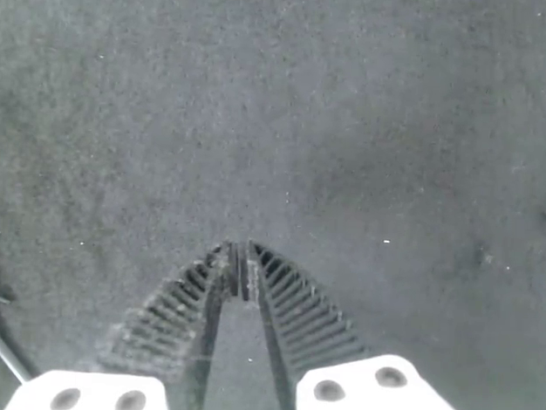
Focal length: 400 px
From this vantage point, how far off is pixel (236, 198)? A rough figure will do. The z-distance from the camera to pixel (236, 198) is 7 in.
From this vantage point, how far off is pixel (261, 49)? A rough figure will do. The z-distance from the camera to pixel (261, 49) is 7 in.
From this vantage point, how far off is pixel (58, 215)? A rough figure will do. The z-distance from the camera to pixel (58, 215) is 7 in.
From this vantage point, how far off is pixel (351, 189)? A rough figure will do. The z-distance from the camera to pixel (351, 189) is 7 in.
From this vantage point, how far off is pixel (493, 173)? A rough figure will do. The z-distance from the camera to pixel (493, 173) is 8 in.
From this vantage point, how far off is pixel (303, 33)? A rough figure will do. The z-distance from the camera to pixel (303, 33) is 7 in.
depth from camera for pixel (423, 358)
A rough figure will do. The distance between the camera and pixel (423, 358) comes out to 8 in.
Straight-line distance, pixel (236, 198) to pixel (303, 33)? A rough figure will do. Going straight from pixel (236, 198) to pixel (303, 33) covers 3 in.
